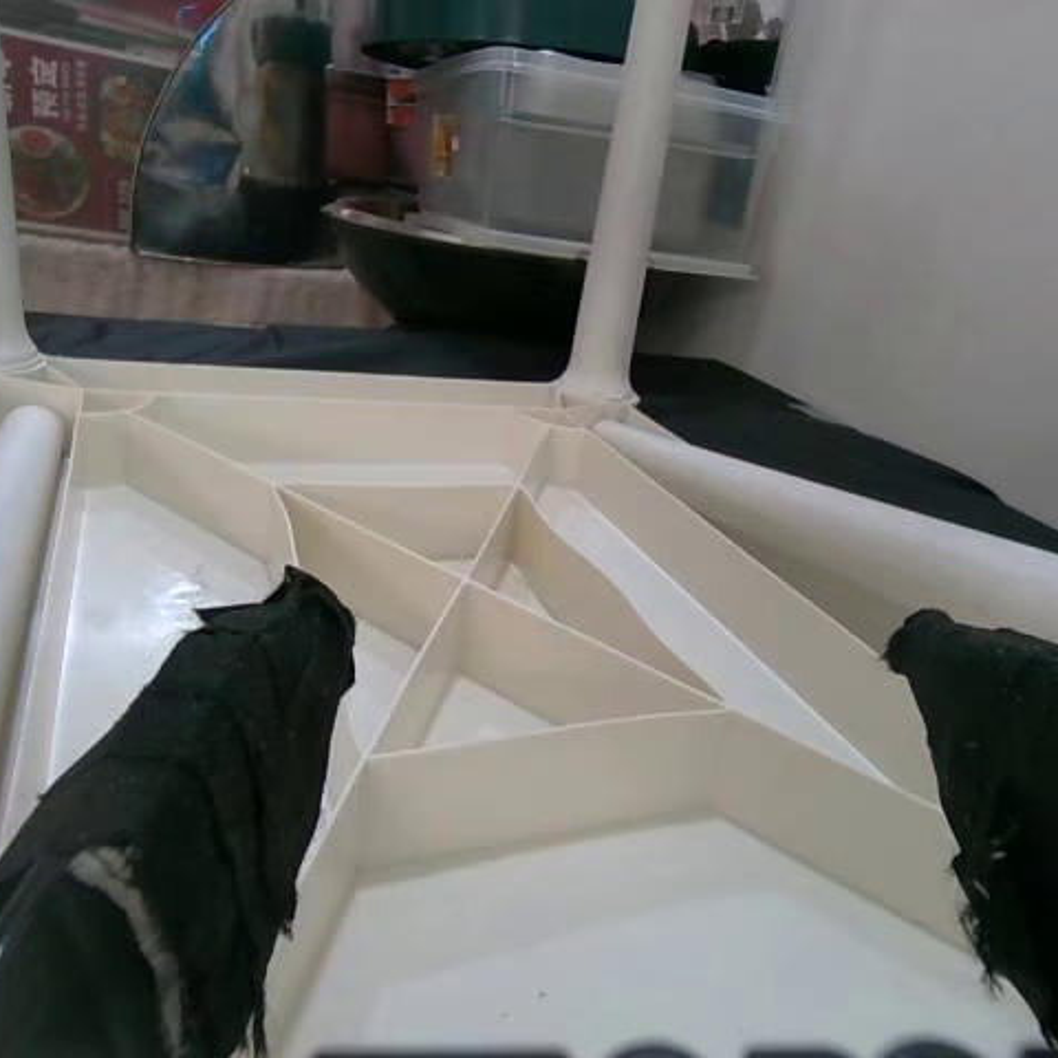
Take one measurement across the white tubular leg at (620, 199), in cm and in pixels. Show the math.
True size ≈ 3.4 cm
Endpoints: (600, 196), (656, 205)
Apparent size = √((656 - 600)² + (205 - 196)²) = 57 px
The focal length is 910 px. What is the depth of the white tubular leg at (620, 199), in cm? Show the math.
Depth = focal length · true size / apparent size = 910 · 3.4 / 57 = 54.3 cm
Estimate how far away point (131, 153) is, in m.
0.972
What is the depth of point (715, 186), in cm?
81.9
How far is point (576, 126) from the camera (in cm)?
74.9
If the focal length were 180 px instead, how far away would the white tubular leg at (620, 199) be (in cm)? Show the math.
Depth = focal length · true size / apparent size = 180 · 3.4 / 57 = 10.7 cm
